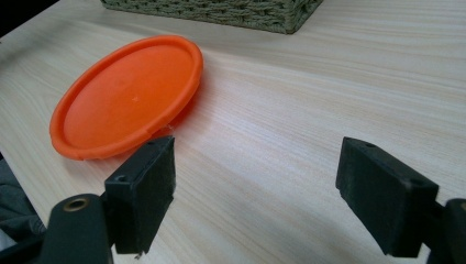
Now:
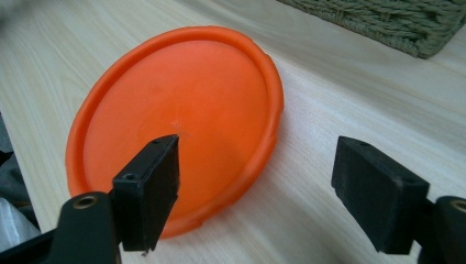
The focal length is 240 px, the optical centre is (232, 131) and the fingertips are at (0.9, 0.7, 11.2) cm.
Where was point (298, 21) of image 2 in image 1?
[218, 30]
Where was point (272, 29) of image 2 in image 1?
[201, 37]
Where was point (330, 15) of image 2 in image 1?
[236, 22]
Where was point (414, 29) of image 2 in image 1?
[278, 16]
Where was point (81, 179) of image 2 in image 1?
[63, 140]
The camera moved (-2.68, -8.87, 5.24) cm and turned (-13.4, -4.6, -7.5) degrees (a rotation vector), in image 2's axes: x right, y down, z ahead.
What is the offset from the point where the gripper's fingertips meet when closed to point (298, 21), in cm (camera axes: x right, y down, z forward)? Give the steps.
Match in image 1: (218, 30)
Lens distortion: small
With the camera's turn undone = (218, 30) rotated by (13.4, 4.6, 7.5) degrees = (256, -45)
Shift in y = -45 − 21 = -66 px
Pixels from centre = -45 − 131 = -176 px
Depth = (focal length × move down − pixels from centre × move ahead) ÷ shift = (240 × (-8.87) − (-176) × 5.24) ÷ (-66) = (-2128.8 − (-922.24)) ÷ (-66) = -1206.56 ÷ (-66) = 18.3 cm
Right of the camera = (x − centre x) × depth ÷ focal length = (298 − 232) × 18.3 ÷ 240 = 5.0 cm
Down from the camera = (y − centre y) × depth ÷ focal length = (21 − 131) × 18.3 ÷ 240 = -8.4 cm
Offset = (right, down, depth) − fingertips = (5.0, -8.4, 18.3) − (0.9, 0.7, 11.2) = (4.1, -9.1, 7.1) cm
If I closed now, would that point be between the fingertips? no
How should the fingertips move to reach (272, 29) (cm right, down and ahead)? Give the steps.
Match in image 1: (201, 37)
Lens distortion: small
With the camera's turn undone = (201, 37) rotated by (13.4, 4.6, 7.5) degrees = (236, -37)
Shift in y = -37 − 29 = -66 px
Pixels from centre = -37 − 131 = -168 px
Depth = (focal length × move down − pixels from centre × move ahead) ÷ shift = (240 × (-8.87) − (-168) × 5.24) ÷ (-66) = (-2128.8 − (-880.32)) ÷ (-66) = -1248.48 ÷ (-66) = 18.9 cm
Right of the camera = (x − centre x) × depth ÷ focal length = (272 − 232) × 18.9 ÷ 240 = 3.1 cm
Down from the camera = (y − centre y) × depth ÷ focal length = (29 − 131) × 18.9 ÷ 240 = -8.0 cm
Offset = (right, down, depth) − fingertips = (3.1, -8.0, 18.9) − (0.9, 0.7, 11.2) = (2.2, -8.7, 7.7) cm
If I closed now, would that point be between the fingertips? no
